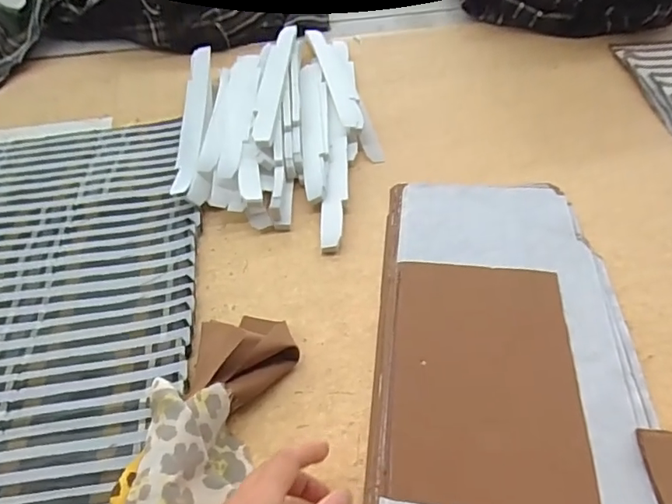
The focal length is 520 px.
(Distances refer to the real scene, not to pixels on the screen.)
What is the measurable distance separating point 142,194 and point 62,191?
8.8 centimetres

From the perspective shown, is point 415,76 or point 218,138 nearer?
point 218,138

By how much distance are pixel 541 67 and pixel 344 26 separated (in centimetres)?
28.3

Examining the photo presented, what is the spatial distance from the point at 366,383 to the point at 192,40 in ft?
1.763

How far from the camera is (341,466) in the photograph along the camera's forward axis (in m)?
0.358

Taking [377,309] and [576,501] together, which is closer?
[576,501]

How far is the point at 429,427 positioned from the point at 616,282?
21.9 cm

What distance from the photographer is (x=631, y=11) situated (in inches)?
27.91

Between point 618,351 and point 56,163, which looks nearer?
point 618,351

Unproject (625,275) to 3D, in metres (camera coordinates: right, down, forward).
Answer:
(0.255, 0.021, 0.461)

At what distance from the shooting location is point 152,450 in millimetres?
341

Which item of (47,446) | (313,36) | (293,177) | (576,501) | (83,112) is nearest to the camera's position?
(576,501)

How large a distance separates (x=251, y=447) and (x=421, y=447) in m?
0.118

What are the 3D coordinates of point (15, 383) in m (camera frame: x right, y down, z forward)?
(-0.248, 0.102, 0.406)

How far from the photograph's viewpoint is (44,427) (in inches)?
15.06

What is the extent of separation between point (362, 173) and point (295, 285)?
6.23 inches

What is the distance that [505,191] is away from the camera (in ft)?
1.732

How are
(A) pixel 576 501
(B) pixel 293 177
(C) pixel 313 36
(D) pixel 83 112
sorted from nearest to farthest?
(A) pixel 576 501 → (B) pixel 293 177 → (D) pixel 83 112 → (C) pixel 313 36

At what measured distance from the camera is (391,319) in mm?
435

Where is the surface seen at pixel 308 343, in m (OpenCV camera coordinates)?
(-0.022, 0.074, 0.425)

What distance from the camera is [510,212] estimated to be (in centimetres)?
50.7

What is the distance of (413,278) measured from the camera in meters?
0.462

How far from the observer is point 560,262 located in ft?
1.527
